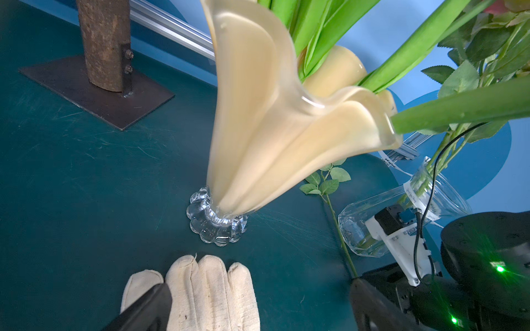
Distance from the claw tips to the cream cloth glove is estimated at 13.8 cm.
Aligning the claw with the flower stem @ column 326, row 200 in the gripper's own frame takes 14.2 cm right and 14.0 cm down.
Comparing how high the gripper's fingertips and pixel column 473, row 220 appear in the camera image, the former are lower.
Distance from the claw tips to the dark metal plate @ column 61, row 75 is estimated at 38.4 cm.
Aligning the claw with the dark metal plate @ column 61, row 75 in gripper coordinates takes 28.8 cm left and 9.0 cm up.
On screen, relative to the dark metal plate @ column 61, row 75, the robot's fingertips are lower.
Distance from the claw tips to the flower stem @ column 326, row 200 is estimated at 34.2 cm.
